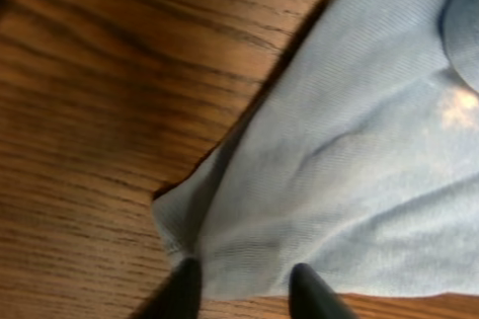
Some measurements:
According to the wrist camera, the blue cloth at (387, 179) sits relative to the claw's center line at 1.2 cm up.
To reach the blue cloth, the hand has to go right.
The along-axis distance from the fingertips to the blue cloth works out to 3.5 cm.
